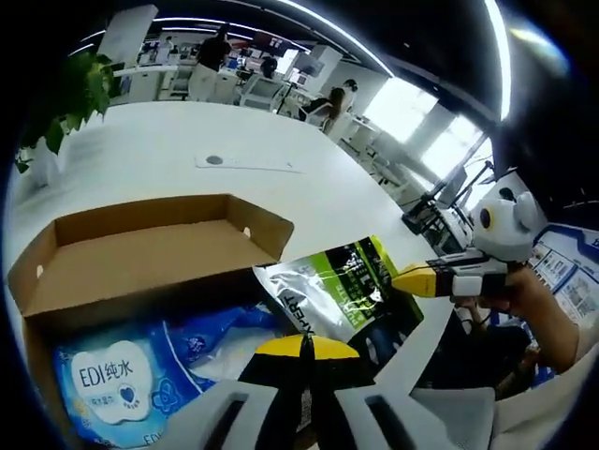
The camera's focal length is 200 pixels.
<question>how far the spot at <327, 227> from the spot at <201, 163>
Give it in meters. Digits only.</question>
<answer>0.31</answer>
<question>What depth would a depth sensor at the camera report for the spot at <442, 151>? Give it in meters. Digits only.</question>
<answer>3.15</answer>
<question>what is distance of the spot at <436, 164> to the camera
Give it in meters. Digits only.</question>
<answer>3.30</answer>
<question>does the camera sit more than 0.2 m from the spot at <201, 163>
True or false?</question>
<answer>true</answer>
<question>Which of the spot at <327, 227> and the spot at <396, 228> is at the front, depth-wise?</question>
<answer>spot at <327, 227></answer>
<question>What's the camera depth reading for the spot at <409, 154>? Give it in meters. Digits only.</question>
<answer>3.67</answer>
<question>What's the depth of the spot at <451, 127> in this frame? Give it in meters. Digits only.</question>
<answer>2.82</answer>
